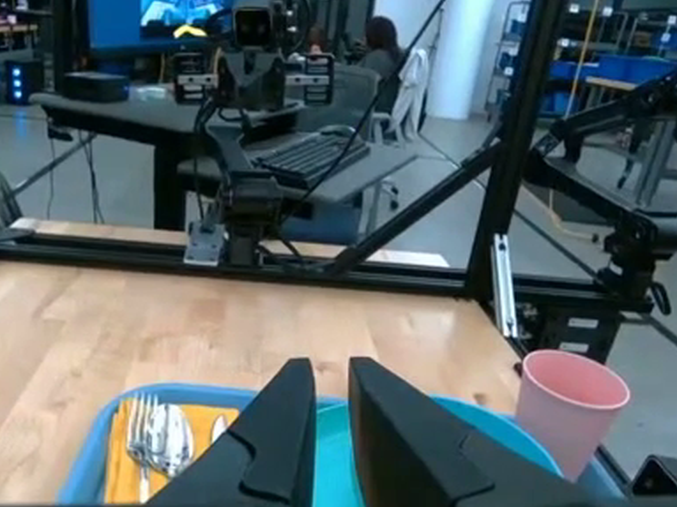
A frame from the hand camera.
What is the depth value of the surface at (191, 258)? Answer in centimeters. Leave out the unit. 80.5
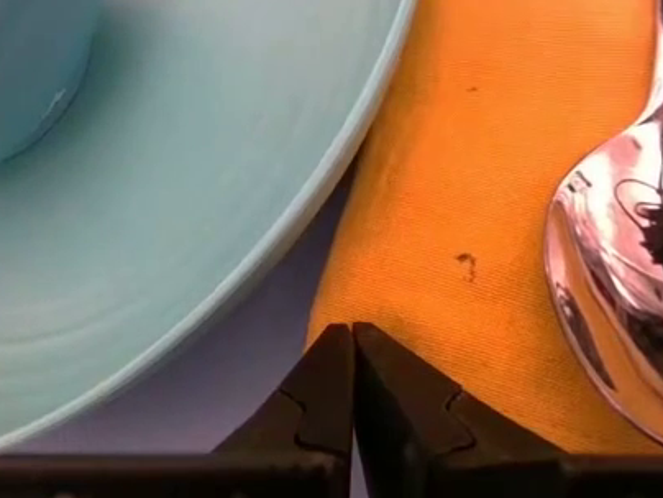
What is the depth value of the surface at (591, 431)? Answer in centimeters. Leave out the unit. 9.3
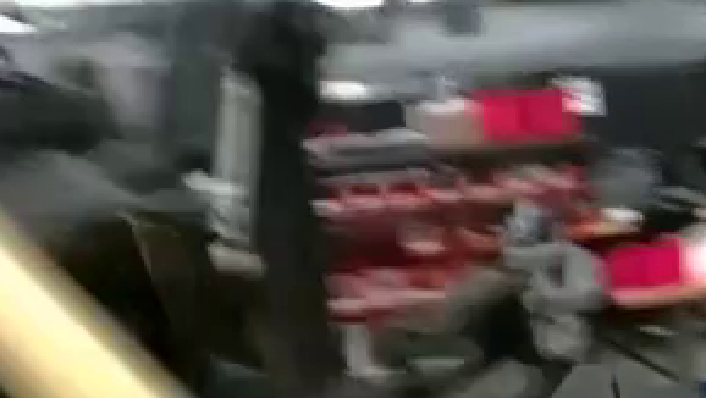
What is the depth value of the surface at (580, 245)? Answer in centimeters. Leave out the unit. 204.3
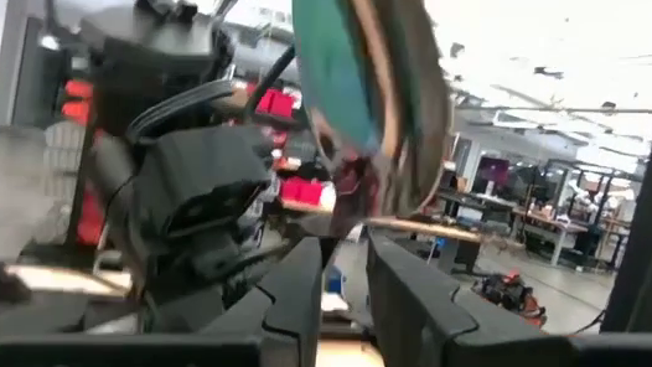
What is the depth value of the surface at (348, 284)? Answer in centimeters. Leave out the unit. 339.9
